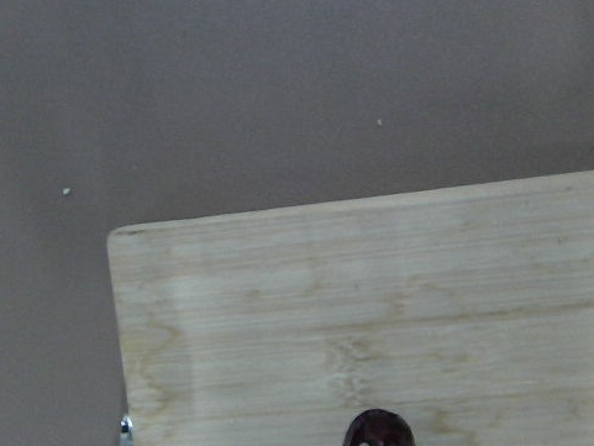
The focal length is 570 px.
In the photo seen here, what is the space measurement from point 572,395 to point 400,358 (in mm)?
53

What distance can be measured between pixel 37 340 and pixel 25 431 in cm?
3.4

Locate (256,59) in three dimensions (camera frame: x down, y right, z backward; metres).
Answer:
(-0.056, -0.014, -0.193)

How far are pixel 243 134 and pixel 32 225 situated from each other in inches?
3.25

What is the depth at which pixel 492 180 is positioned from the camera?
0.191 meters

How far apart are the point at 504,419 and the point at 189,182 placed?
0.415ft

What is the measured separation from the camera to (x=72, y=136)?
0.648 feet

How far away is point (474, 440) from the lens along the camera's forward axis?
18.0cm

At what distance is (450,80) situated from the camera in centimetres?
19.0

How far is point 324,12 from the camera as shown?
191 mm

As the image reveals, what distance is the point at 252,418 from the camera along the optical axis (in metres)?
0.183

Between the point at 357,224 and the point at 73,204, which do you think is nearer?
the point at 357,224

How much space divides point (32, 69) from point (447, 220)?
0.150m

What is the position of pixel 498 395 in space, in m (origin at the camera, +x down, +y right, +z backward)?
(0.053, 0.062, -0.179)

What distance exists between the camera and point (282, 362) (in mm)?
181

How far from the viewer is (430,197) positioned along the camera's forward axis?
0.177 m

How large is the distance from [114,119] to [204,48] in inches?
1.57

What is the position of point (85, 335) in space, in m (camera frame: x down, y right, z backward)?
(0.040, -0.075, -0.202)

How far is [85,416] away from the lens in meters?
0.204

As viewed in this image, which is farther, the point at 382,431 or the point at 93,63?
the point at 93,63
